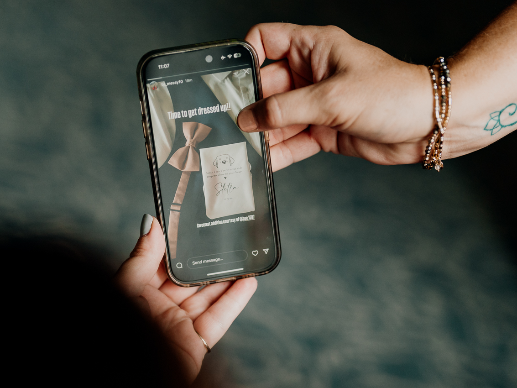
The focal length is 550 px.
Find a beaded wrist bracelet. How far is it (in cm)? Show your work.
Location: (441, 113)
Edges: (434, 168), (443, 57)
Span in pixels = √((443 - 434)² + (168 - 57)²) = 111 px
Real span ≈ 6.5 cm
Depth = focal length · real span / span in pixels = 550 · 6.5 / 111 = 32.2 cm
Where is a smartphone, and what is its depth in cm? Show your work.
Location: (209, 161)
Edges: (190, 46), (227, 279)
Span in pixels = √((227 - 190)² + (279 - 46)²) = 236 px
Real span ≈ 15.2 cm
Depth = focal length · real span / span in pixels = 550 · 15.2 / 236 = 35.4 cm
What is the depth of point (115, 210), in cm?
49.6
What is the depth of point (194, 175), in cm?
35.7
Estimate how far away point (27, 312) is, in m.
0.158
